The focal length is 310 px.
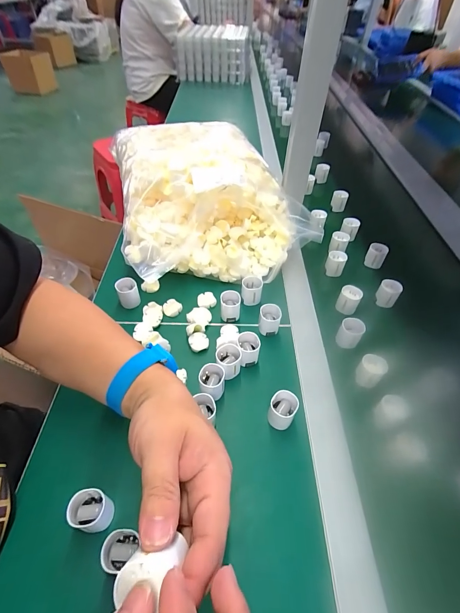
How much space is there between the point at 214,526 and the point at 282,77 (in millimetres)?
1690

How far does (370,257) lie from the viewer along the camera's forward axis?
0.55m

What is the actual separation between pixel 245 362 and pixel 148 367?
15.3 cm

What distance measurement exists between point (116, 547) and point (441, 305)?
103.9 centimetres

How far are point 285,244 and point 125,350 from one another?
0.32m

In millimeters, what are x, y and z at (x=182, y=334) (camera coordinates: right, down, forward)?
(-65, 38, 431)

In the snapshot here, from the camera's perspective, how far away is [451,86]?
1.25 meters

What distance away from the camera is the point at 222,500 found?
191 millimetres

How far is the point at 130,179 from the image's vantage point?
491mm

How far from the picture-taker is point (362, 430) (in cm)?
111.3

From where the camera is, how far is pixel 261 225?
0.54 m

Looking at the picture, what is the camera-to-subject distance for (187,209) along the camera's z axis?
0.48 metres

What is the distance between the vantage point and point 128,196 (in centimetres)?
48.9

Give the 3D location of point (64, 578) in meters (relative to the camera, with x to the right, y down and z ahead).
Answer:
(-0.144, 0.237, 0.271)

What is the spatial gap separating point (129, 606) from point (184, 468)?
0.07m

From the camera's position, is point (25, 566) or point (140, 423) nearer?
point (140, 423)

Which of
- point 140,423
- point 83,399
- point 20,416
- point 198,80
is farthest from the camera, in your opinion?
point 198,80

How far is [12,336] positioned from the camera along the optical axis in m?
0.30

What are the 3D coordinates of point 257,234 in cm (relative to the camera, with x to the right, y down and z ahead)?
(4.8, -12.4, 53.8)

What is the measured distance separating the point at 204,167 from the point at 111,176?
3.935 feet

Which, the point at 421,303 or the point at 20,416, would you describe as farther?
the point at 421,303

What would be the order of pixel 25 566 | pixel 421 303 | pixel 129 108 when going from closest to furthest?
pixel 25 566
pixel 421 303
pixel 129 108

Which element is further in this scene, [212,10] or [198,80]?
[212,10]
